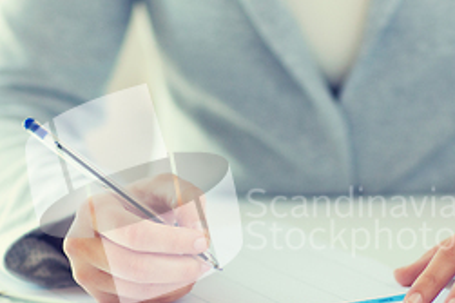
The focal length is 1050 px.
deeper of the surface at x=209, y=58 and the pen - The surface at x=209, y=58
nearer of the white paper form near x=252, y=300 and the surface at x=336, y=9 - The white paper form near x=252, y=300
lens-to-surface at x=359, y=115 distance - 987 mm
